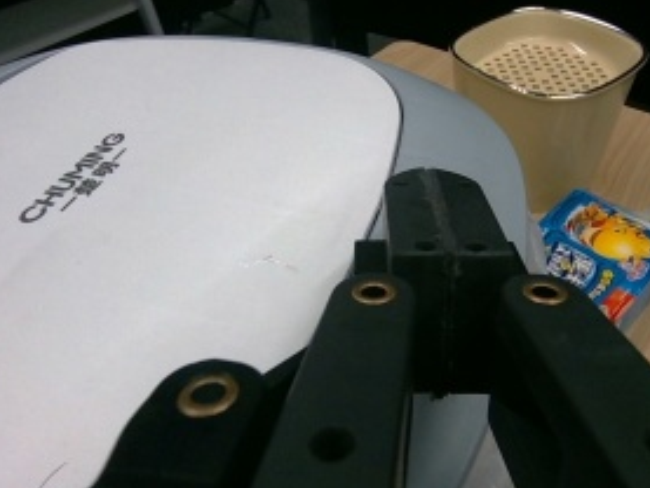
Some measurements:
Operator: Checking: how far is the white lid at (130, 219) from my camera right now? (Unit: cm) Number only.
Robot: 12
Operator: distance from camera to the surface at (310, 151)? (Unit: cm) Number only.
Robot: 14
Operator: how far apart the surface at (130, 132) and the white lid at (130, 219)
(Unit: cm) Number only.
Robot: 5
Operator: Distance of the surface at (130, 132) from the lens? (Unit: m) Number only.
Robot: 0.16
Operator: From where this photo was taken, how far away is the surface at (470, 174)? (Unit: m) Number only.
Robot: 0.13
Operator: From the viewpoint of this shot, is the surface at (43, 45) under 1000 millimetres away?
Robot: Nope.
